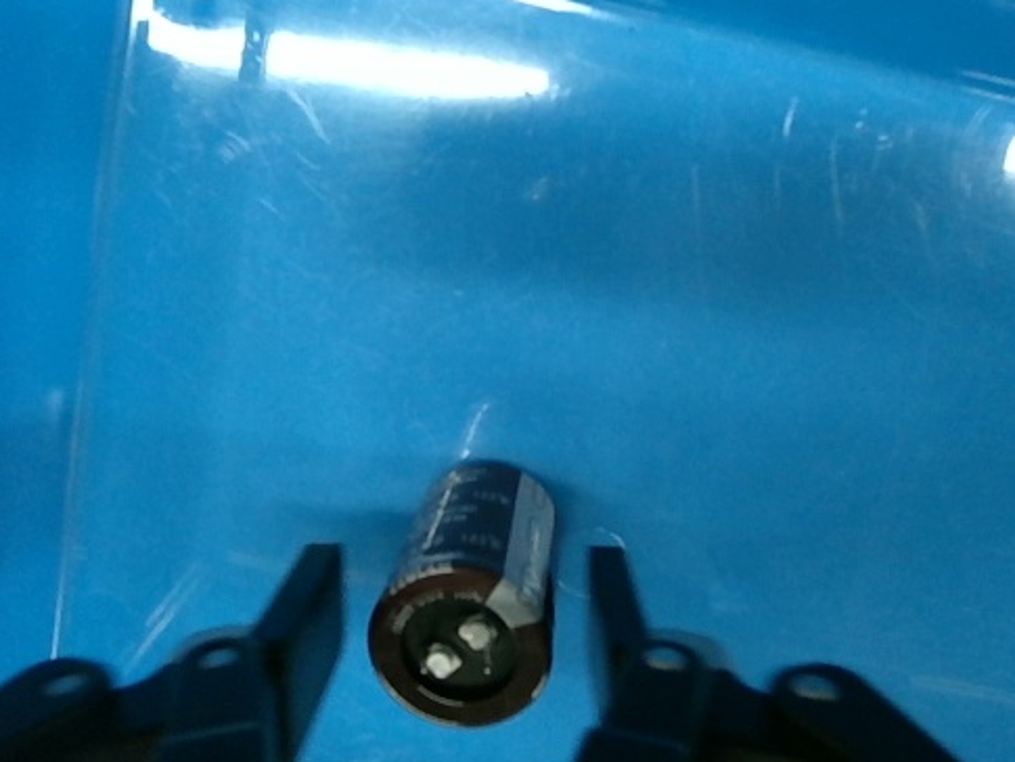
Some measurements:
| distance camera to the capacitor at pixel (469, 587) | 13.1 centimetres |
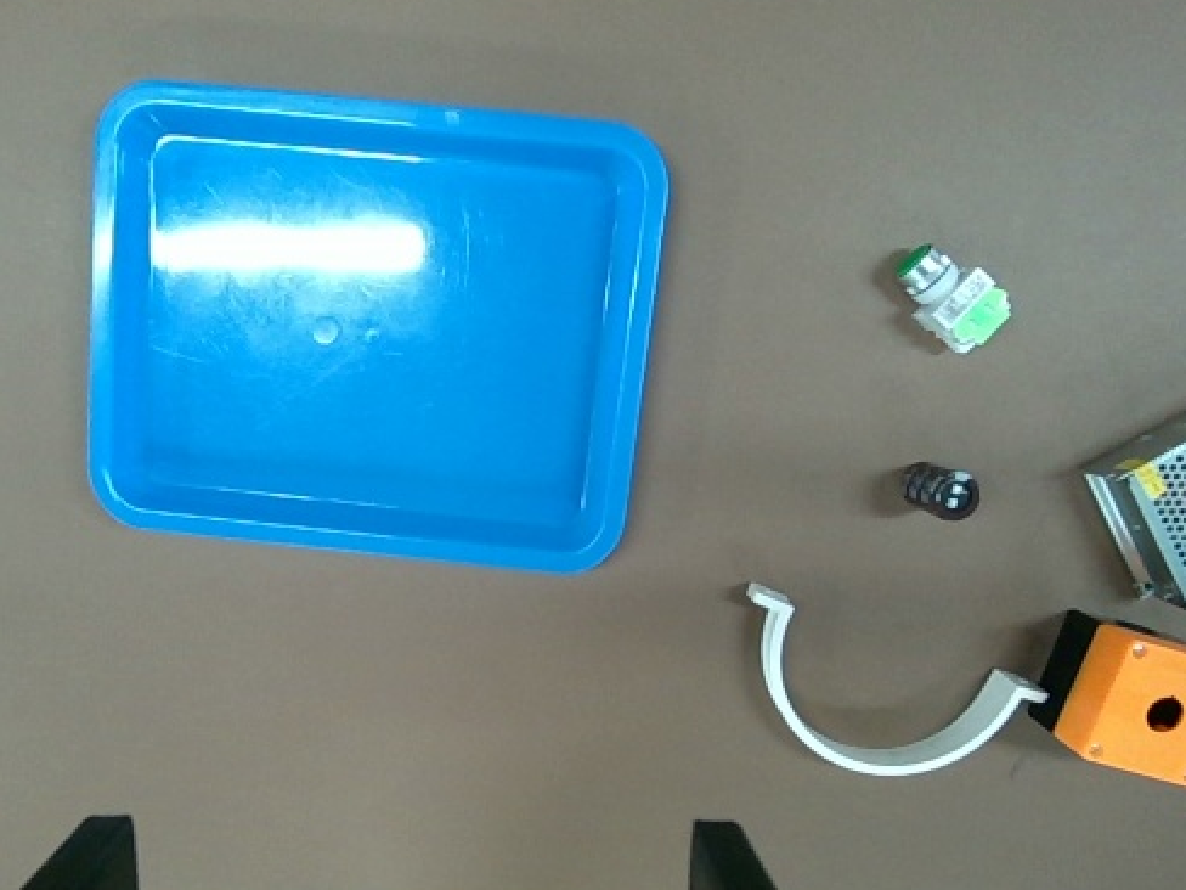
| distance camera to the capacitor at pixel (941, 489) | 54.4 centimetres |
